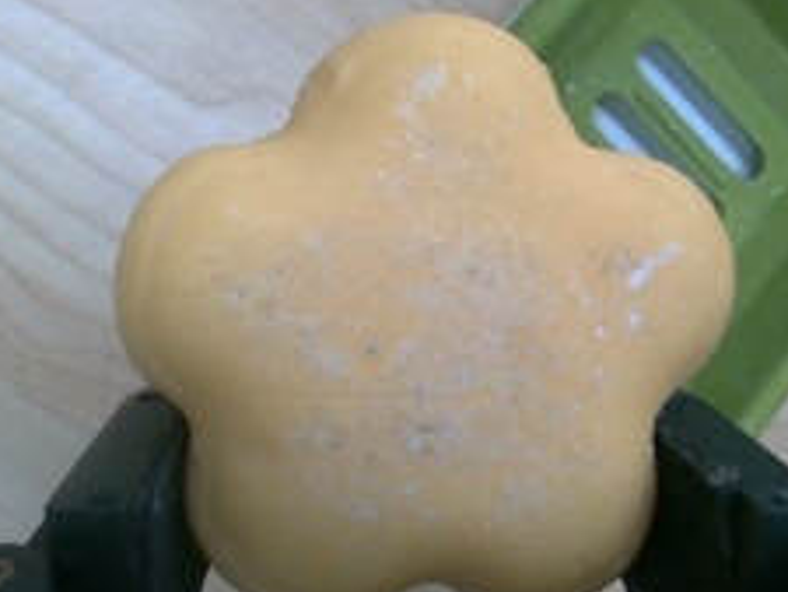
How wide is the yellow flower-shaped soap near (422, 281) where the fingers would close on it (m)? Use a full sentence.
Width-wise, the yellow flower-shaped soap near (422, 281) comes in at 0.063 m.
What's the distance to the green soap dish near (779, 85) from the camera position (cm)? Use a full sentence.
In this image, the depth of the green soap dish near (779, 85) is roughly 18.4 cm.
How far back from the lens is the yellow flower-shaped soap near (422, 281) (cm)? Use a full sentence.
Looking through the camera, the yellow flower-shaped soap near (422, 281) is about 7.4 cm away.
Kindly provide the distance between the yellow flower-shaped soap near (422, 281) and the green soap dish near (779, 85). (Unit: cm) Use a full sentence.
The yellow flower-shaped soap near (422, 281) and the green soap dish near (779, 85) are 16.0 cm apart.
